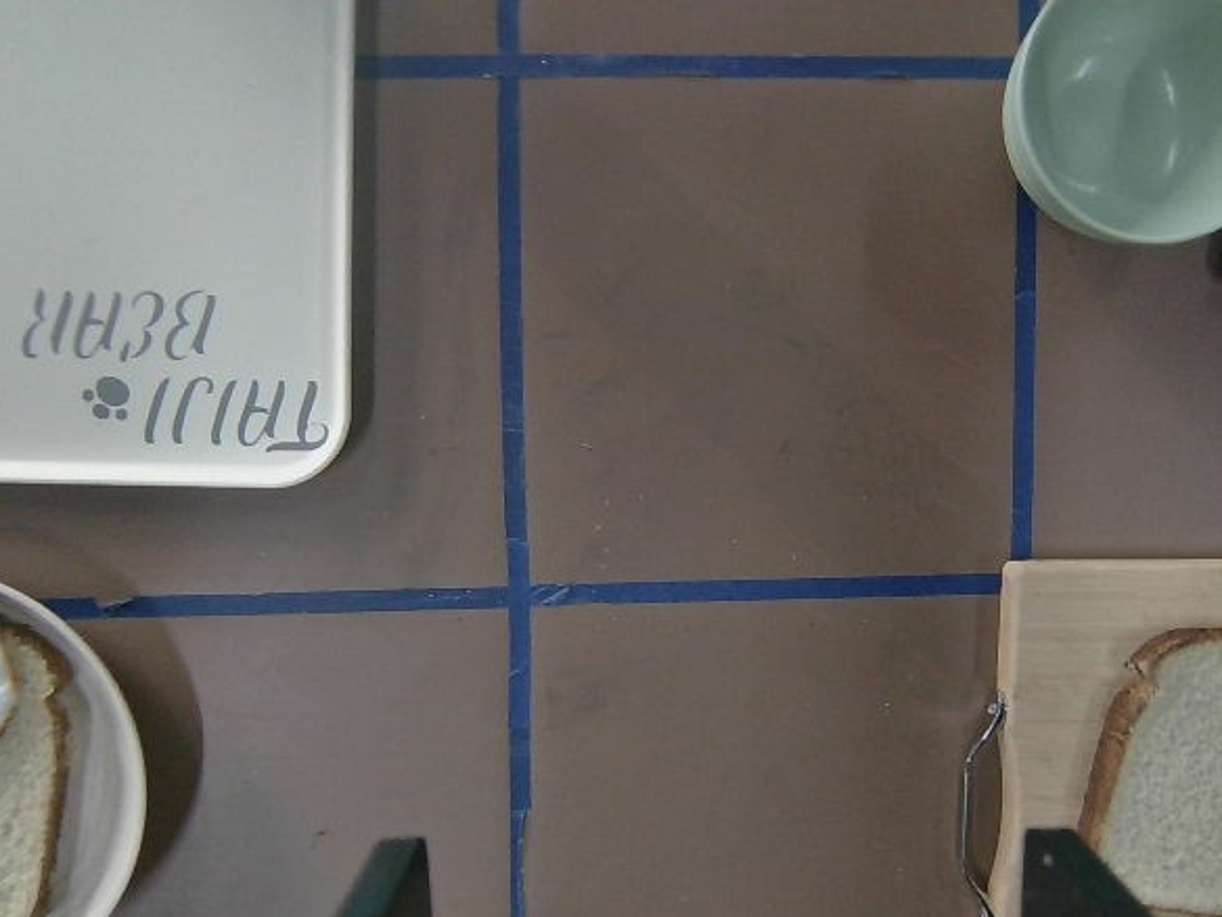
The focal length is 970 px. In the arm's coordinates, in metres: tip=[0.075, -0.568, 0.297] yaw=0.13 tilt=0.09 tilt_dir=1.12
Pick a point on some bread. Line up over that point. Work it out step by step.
Bread: pixel (1197, 800)
Going straight down, the gripper lands at: (644, 617)
Offset right in the picture ≈ 0.255 m
Offset up in the picture ≈ -0.088 m
Picture right, in the arm's axes = (cos(yaw), sin(yaw)) = (cos(0.13), sin(0.13)) = (0.992, 0.130)
Picture up, in the arm's axes = (-sin(yaw), cos(yaw)) = (-0.130, 0.992)
Move = offset right × picture right + offset up × picture up = 0.255 × (0.992, 0.130) + (-0.088) × (-0.130, 0.992) = (0.264, -0.054) m
Goal = tip + move = (0.075, -0.568) + (0.264, -0.054) = (0.339, -0.622) m
Length of the move = √(0.264² + (-0.054)²) = 0.269 m
Lined up before moving (within 0.02 m)? 0.269 ≥ 0.02, so no
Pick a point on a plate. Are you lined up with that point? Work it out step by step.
Plate: pixel (105, 784)
Going straight down, the gripper lands at: (644, 617)
Offset right in the picture ≈ -0.246 m
Offset up in the picture ≈ -0.071 m
Picture right, in the arm's axes = (cos(yaw), sin(yaw)) = (cos(0.13), sin(0.13)) = (0.992, 0.130)
Picture up, in the arm's axes = (-sin(yaw), cos(yaw)) = (-0.130, 0.992)
Move = offset right × picture right + offset up × picture up = -0.246 × (0.992, 0.130) + (-0.071) × (-0.130, 0.992) = (-0.235, -0.102) m
Goal = tip + move = (0.075, -0.568) + (-0.235, -0.102) = (-0.160, -0.670) m
Length of the move = √((-0.235)² + (-0.102)²) = 0.256 m
Lined up (within 0.02 m)? 0.256 ≥ 0.02, so no
